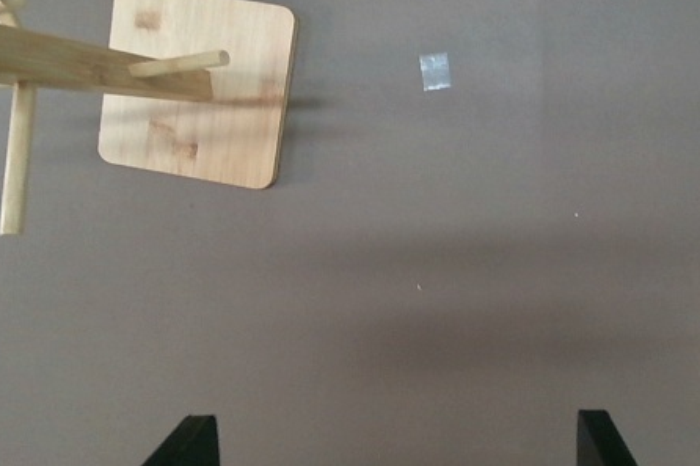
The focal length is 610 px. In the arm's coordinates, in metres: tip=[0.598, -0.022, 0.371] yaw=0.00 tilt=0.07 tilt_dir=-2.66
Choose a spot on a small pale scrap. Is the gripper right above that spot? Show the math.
Small pale scrap: pixel (437, 76)
Going straight down, the gripper lands at: (456, 215)
Gap right in the picture ≈ -0.015 m
Gap up in the picture ≈ 0.121 m
Picture right, in the arm's axes = (cos(yaw), sin(yaw)) = (cos(0.00), sin(0.00)) = (1.000, 0.000)
Picture up, in the arm's axes = (-sin(yaw), cos(yaw)) = (0.000, 1.000)
Move = gap right × picture right + gap up × picture up = -0.015 × (1.000, 0.000) + 0.121 × (0.000, 1.000) = (-0.015, 0.121) m
New position = tip + move = (0.598, -0.022) + (-0.015, 0.121) = (0.583, 0.099) m
Distance to move = √((-0.015)² + 0.121²) = 0.122 m
Lined up (within 0.02 m)? 0.122 ≥ 0.02, so no
